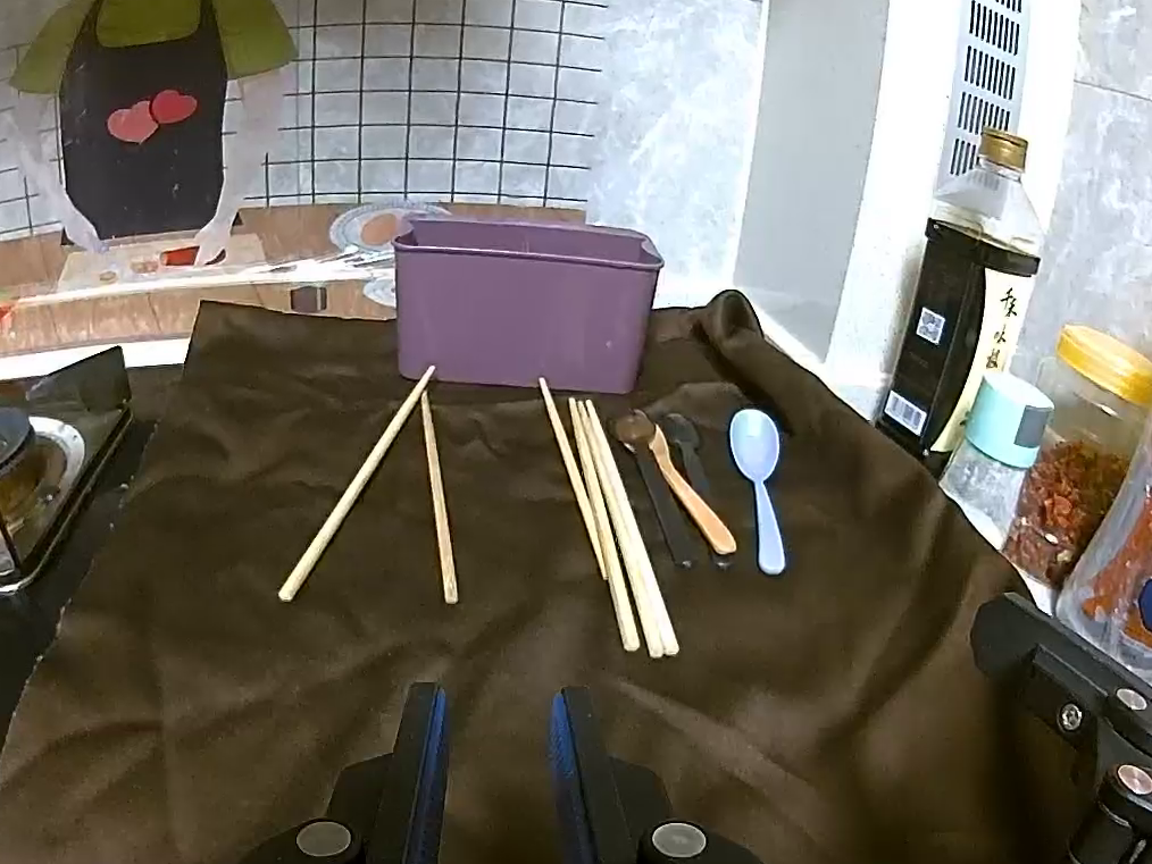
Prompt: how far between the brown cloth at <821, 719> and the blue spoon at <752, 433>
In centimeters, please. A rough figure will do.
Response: 23 centimeters

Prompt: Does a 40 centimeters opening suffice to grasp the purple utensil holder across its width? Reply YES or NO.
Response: YES

